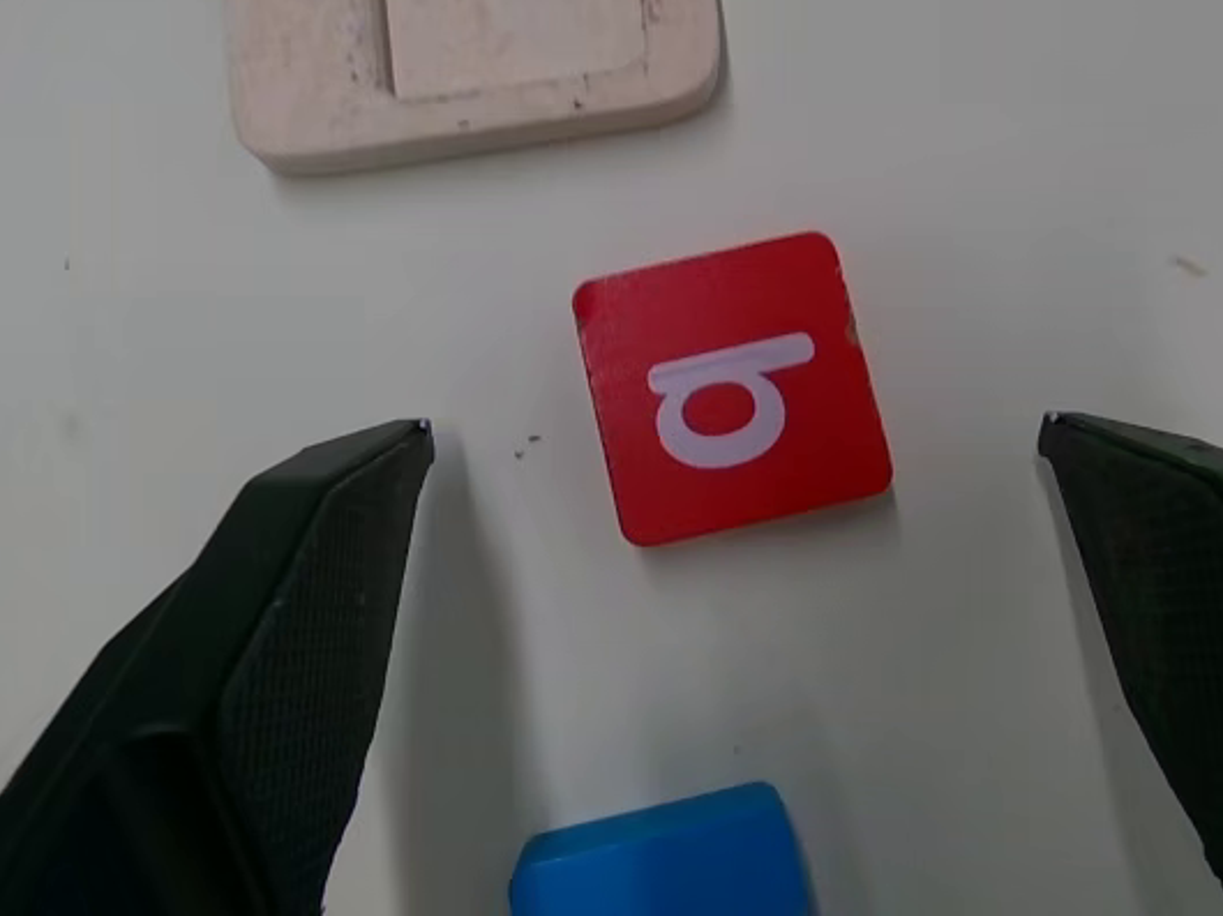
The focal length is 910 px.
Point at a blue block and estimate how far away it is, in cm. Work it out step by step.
Position in the image: (665, 852)
Edges: (524, 849), (801, 849)
Size in the image = 801 − 524 = 277 px
Physical size ≈ 3.4 cm
Depth = focal length × physical size / size in the image = 910 × 3.4 / 277 = 11.2 cm
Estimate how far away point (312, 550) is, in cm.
7.0
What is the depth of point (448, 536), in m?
0.12
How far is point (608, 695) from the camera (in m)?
0.12
